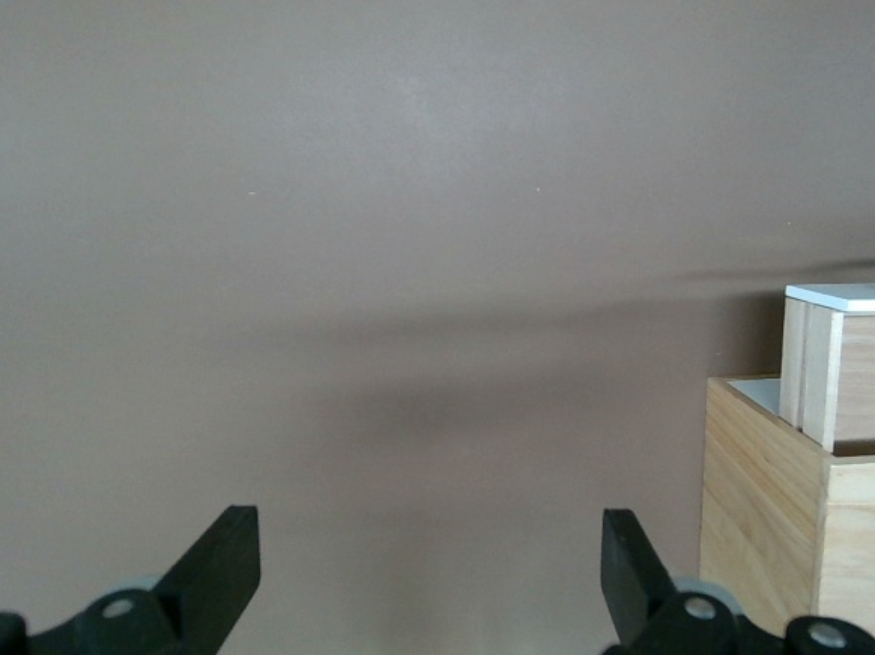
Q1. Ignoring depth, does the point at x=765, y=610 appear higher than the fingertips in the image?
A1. No.

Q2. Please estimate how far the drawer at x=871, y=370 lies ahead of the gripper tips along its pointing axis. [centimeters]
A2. 26.1 cm.

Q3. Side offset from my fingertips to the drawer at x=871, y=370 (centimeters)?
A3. Right 30.5 cm.

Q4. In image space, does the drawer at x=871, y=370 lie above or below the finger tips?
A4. Above.

